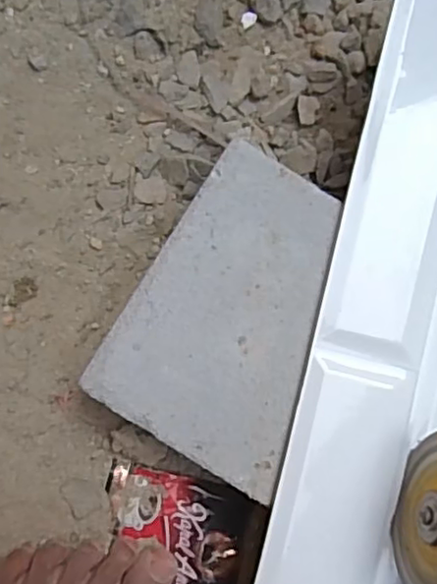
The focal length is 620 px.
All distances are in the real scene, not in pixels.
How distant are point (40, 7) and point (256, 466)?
375 millimetres

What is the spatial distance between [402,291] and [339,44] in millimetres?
228

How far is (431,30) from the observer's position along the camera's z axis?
1.370 ft

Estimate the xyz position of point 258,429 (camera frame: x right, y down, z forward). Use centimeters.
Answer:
(2.6, 9.0, 41.2)

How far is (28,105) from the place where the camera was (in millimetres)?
460

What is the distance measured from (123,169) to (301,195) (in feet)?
0.474

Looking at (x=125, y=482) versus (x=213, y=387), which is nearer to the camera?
(x=213, y=387)

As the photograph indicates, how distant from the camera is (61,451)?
0.456m

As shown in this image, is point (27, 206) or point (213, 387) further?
point (27, 206)

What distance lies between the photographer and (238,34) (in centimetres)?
51.0

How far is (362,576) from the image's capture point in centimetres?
41.3

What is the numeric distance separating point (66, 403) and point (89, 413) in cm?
1.9

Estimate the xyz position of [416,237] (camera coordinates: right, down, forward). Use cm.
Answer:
(13.0, -3.6, 41.8)

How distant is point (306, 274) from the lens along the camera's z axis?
416mm

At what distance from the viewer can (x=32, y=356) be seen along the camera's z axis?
453mm

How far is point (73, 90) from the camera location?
46.9cm

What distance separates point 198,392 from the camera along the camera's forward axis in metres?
0.407

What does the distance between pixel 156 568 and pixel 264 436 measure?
13.6 cm

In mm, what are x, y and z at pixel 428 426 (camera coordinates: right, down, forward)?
(137, 88, 420)

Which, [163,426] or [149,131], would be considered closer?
[163,426]

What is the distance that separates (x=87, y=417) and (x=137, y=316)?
109mm
